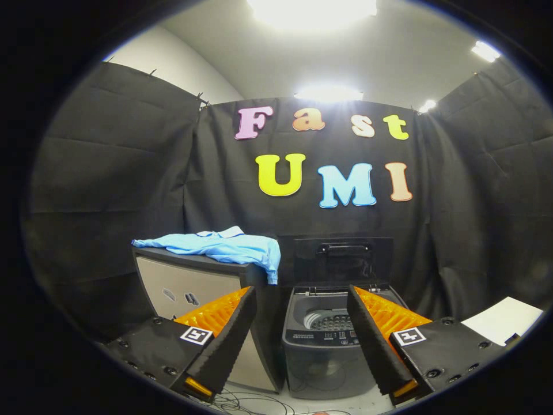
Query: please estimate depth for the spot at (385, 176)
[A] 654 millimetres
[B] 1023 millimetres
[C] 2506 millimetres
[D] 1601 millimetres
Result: B
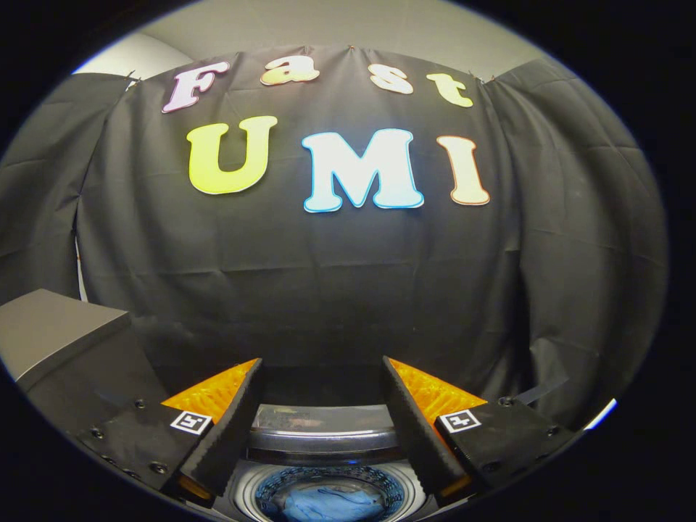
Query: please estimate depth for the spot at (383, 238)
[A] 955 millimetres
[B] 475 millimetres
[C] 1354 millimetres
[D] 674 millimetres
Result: D
